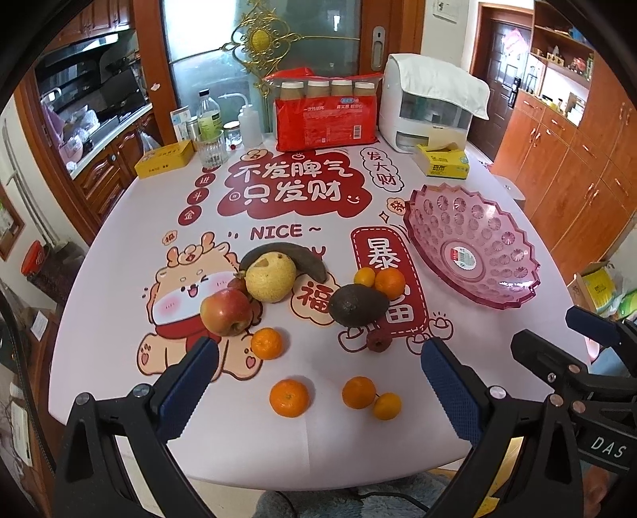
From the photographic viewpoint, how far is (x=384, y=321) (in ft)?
1.080

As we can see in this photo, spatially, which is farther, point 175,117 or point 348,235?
point 175,117

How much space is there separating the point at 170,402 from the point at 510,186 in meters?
1.803

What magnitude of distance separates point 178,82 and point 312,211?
0.669 metres

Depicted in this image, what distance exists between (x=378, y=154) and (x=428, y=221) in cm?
30.7

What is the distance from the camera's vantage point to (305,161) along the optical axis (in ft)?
1.895

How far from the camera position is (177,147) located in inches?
23.02

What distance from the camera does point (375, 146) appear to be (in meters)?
0.642

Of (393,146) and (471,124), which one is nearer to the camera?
(393,146)

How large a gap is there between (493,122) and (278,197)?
308.8 centimetres

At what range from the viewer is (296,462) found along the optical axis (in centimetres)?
22.0

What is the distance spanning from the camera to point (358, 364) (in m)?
0.294

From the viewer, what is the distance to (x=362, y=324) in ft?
0.984

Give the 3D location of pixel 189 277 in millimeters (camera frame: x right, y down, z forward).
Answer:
(-213, 11, 370)

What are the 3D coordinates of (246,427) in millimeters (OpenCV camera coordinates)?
(-85, 190, 244)

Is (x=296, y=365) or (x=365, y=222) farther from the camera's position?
(x=365, y=222)

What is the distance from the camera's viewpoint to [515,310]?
0.329 metres
